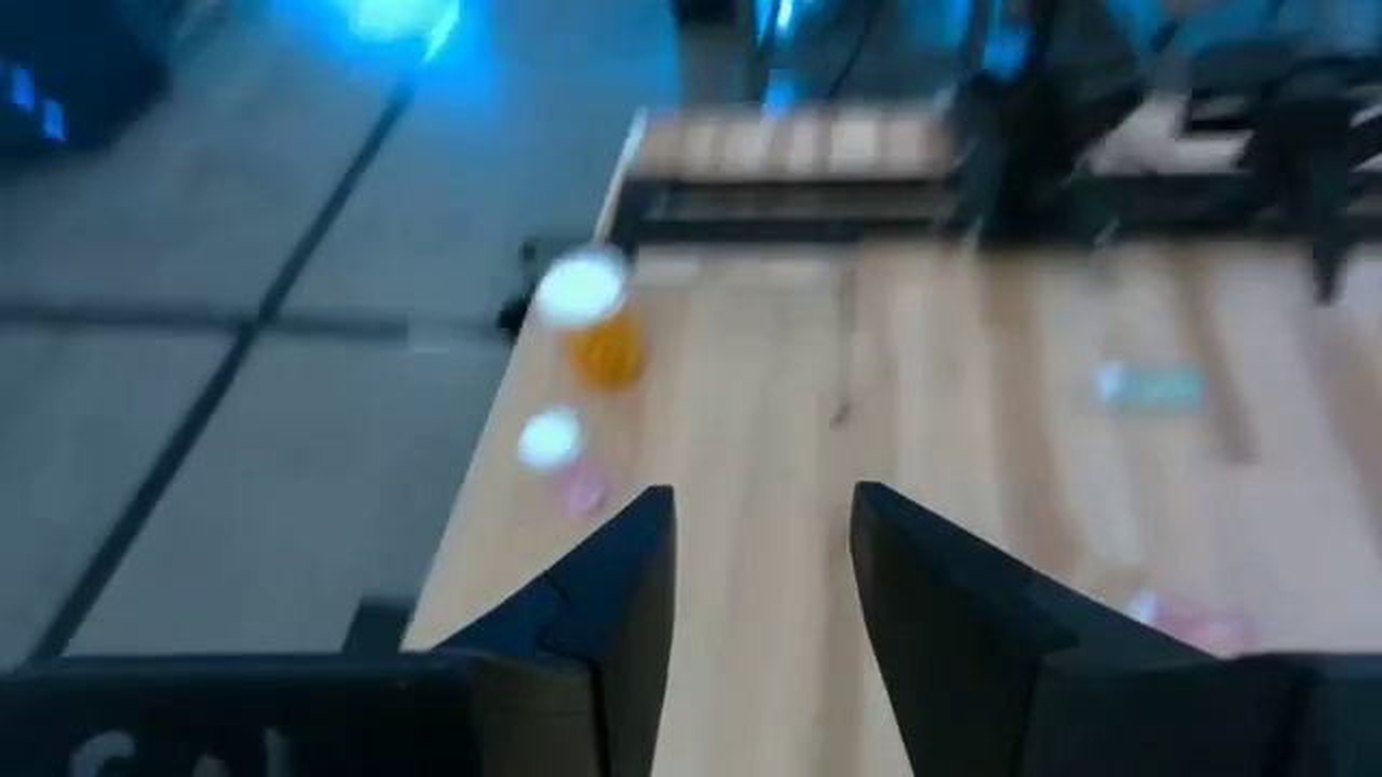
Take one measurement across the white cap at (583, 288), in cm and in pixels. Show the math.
Physical span ≈ 4.6 cm
Endpoints: (538, 288), (625, 288)
Span in the image = 625 - 538 = 87 px
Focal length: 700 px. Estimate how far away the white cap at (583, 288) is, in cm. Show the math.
Depth = focal length × physical span / span in the image = 700 × 4.6 / 87 = 37.0 cm
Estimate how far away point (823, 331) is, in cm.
58.9
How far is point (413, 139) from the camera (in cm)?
229.7
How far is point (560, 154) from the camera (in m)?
2.137
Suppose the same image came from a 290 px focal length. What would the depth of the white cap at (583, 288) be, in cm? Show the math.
Depth = focal length × physical span / span in the image = 290 × 4.6 / 87 = 15.3 cm
